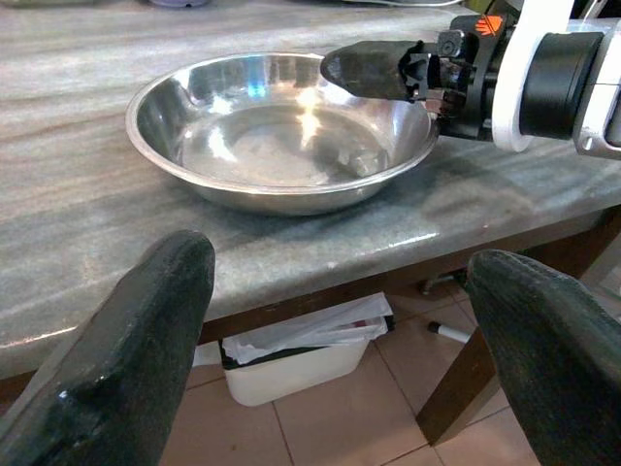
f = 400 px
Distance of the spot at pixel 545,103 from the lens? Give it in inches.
6.3 inches

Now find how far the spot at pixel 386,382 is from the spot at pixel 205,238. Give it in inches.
35.1 inches

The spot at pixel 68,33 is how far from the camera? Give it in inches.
13.0 inches

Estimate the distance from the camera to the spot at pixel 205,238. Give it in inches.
3.7 inches

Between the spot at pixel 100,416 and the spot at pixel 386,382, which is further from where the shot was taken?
The spot at pixel 386,382

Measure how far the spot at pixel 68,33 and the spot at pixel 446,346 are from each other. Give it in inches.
37.4 inches

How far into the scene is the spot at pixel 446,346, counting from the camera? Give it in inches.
38.5 inches

